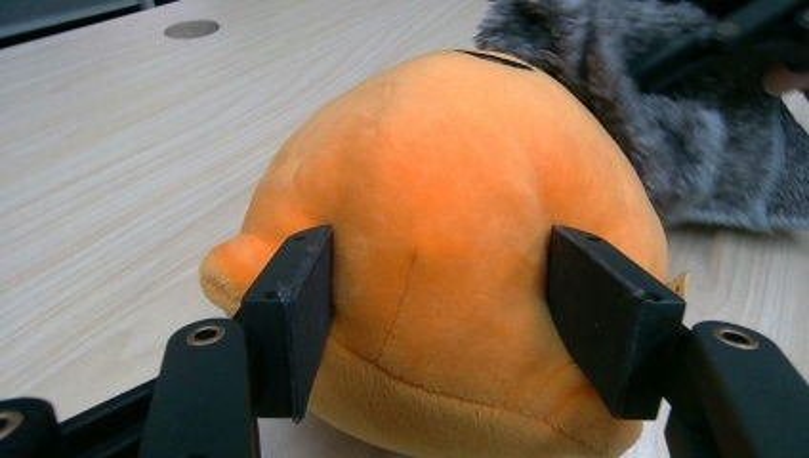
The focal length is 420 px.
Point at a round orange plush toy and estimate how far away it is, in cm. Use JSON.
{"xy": [449, 163], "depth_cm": 8.7}
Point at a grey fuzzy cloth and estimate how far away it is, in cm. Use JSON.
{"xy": [705, 144], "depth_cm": 15.4}
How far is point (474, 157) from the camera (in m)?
0.088
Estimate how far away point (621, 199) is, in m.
0.095
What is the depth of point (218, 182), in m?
0.230
